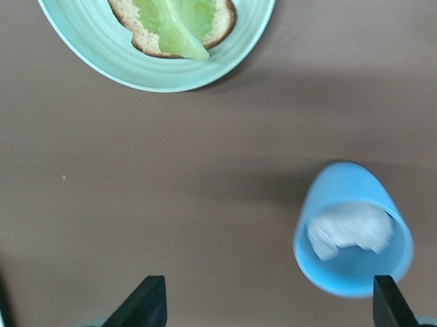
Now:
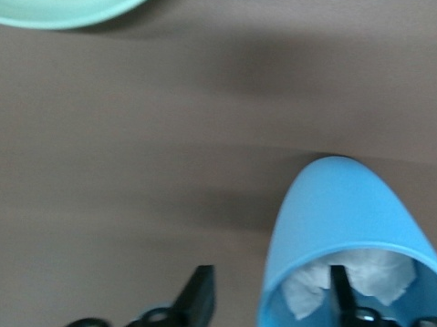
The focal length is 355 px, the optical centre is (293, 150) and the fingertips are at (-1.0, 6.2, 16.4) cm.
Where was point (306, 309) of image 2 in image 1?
[327, 256]
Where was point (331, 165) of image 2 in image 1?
[340, 166]
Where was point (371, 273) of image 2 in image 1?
[367, 234]
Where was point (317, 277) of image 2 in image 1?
[333, 237]
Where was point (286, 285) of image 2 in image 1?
[311, 237]
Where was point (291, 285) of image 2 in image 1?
[314, 238]
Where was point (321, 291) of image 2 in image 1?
[336, 247]
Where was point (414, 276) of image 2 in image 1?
[393, 233]
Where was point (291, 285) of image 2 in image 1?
[315, 238]
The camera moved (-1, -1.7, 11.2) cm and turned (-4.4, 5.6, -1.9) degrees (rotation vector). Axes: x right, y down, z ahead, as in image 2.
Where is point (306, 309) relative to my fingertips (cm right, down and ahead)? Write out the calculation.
In image 1: (327, 256)
Lens distortion: small
Corrected for the turn = (327, 256) rotated by (4.4, -5.6, 1.9) degrees = (289, 227)
Disparity in y = 227 - 309 = -82 px
Pixels from centre = 227 - 150 = 77 px
Depth = (focal length * move down - pixels from centre * move ahead) / disparity = (355 * (-1.7) - 77 * 11.2) / (-82) = (-603.5 - 862.4) / (-82) = -1465.9 / (-82) = 17.9 cm
Right of the camera = (x - centre x) * depth / focal length = (306 - 293) * 17.9 / 355 = 0.7 cm
Down from the camera = (y - centre y) * depth / focal length = (309 - 150) * 17.9 / 355 = 8.0 cm
From the fingertips = (right, down, depth) - fingertips = (0.7, 8.0, 17.9) - (-1.0, 6.2, 16.4) = (1.7, 1.8, 1.5) cm
Between the fingers? no
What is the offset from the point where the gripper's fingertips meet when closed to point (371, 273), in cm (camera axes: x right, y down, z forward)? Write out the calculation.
In image 1: (367, 234)
Lens distortion: small
Corrected for the turn = (367, 234) rotated by (4.4, -5.6, 1.9) degrees = (328, 206)
Disparity in y = 206 - 273 = -67 px
Pixels from centre = 206 - 150 = 56 px
Depth = (focal length * move down - pixels from centre * move ahead) / disparity = (355 * (-1.7) - 56 * 11.2) / (-67) = (-603.5 - 627.2) / (-67) = -1230.7 / (-67) = 18.4 cm
Right of the camera = (x - centre x) * depth / focal length = (371 - 293) * 18.4 / 355 = 4.0 cm
Down from the camera = (y - centre y) * depth / focal length = (273 - 150) * 18.4 / 355 = 6.4 cm
From the fingertips = (right, down, depth) - fingertips = (4.0, 6.4, 18.4) - (-1.0, 6.2, 16.4) = (5.0, 0.2, 2.0) cm
Between the fingers? no
